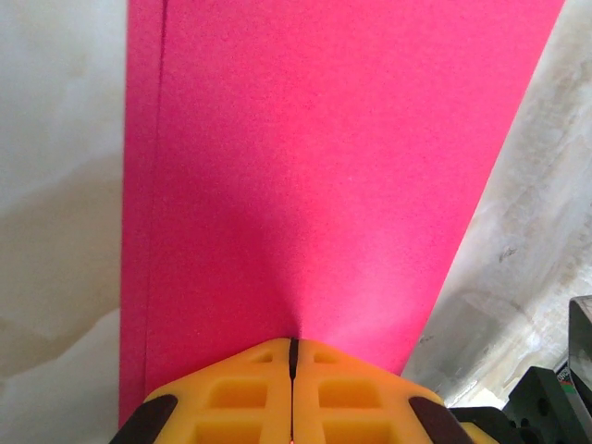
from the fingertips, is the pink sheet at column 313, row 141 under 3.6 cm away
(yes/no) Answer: No.
